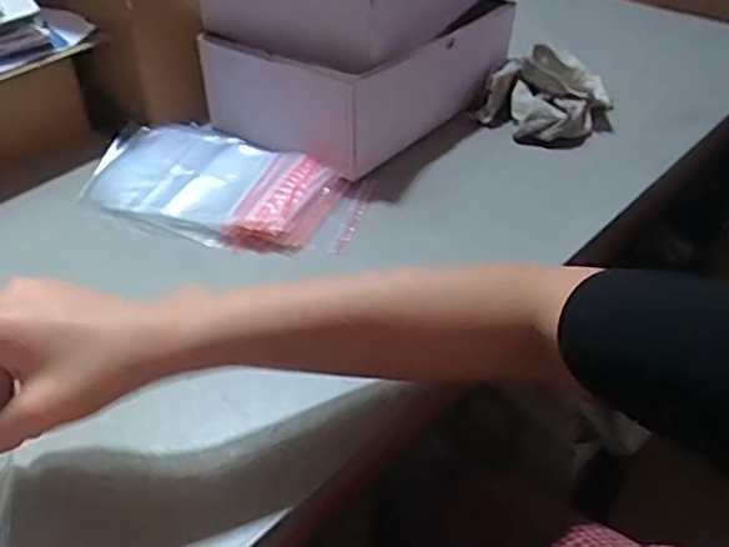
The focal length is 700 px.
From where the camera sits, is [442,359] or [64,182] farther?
[64,182]

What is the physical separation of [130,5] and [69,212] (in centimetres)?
21.4

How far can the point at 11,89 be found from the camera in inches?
25.75

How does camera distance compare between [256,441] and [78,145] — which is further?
[78,145]

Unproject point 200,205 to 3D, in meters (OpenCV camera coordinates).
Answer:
(-0.146, -0.061, 0.627)

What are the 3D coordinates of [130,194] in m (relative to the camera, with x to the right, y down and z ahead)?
(-0.215, -0.073, 0.646)

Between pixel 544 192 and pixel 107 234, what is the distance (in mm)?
439

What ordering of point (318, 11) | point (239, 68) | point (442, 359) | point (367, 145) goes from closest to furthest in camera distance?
1. point (442, 359)
2. point (318, 11)
3. point (239, 68)
4. point (367, 145)

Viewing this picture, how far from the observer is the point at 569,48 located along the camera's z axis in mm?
1272

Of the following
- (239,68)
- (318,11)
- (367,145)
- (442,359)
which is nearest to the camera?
(442,359)

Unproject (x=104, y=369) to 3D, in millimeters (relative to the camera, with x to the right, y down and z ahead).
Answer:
(-134, 49, 361)

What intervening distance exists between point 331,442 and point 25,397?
0.636 feet

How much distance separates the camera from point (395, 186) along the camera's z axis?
0.681 meters

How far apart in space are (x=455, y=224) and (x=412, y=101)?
8.88 inches

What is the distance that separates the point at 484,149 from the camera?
746 millimetres

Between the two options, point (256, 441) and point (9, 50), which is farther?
point (9, 50)

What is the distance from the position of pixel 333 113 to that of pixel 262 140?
0.112 meters

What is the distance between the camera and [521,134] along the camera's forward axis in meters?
0.741

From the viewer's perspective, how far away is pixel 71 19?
2.285ft

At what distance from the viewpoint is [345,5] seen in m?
0.598

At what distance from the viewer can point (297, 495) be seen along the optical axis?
1.516 ft

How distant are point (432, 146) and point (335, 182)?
0.138 m

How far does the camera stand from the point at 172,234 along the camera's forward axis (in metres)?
0.616
